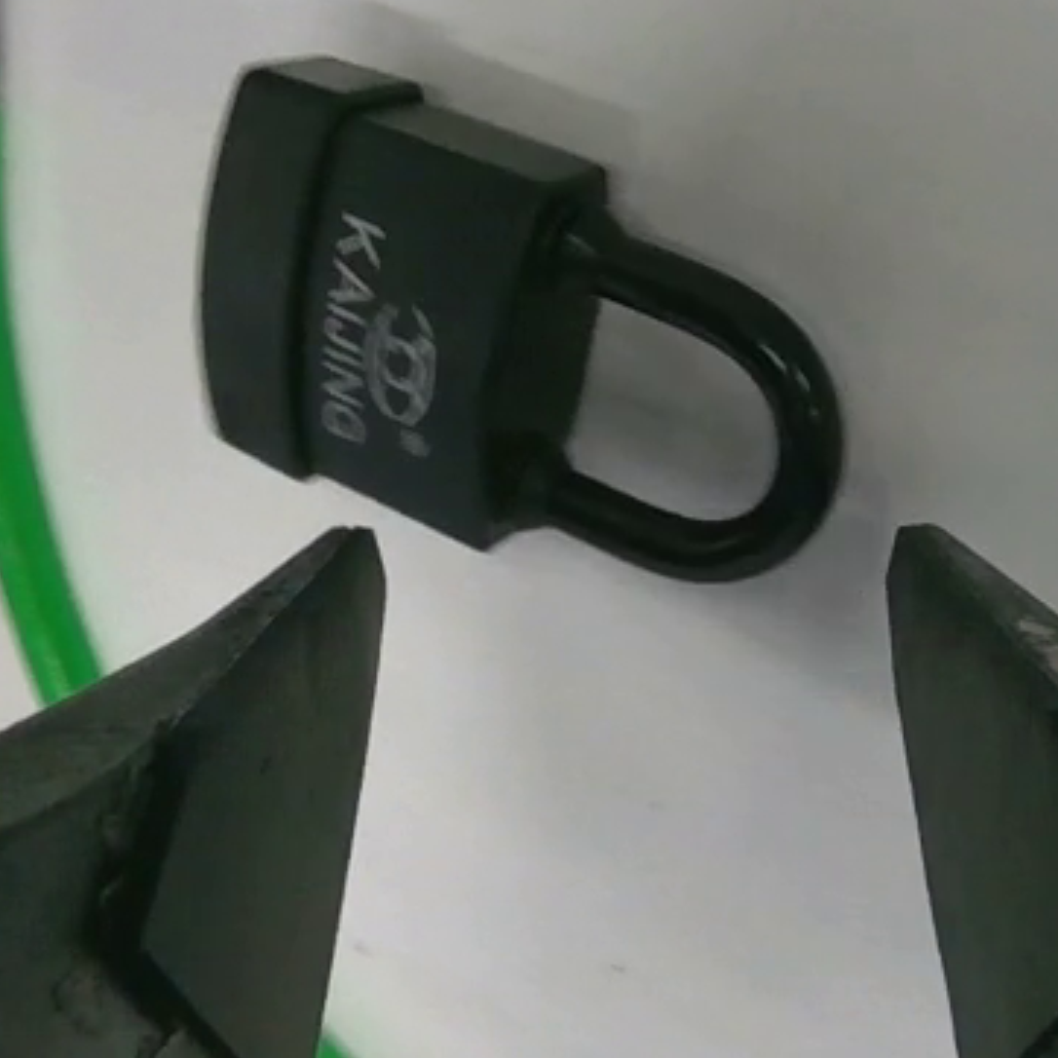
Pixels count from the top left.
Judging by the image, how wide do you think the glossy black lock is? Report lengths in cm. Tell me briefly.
5.2 cm or so.
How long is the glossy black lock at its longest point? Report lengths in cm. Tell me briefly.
Roughly 8.8 cm at its longest.
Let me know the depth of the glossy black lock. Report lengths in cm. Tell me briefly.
Somewhere near 15.3 cm.
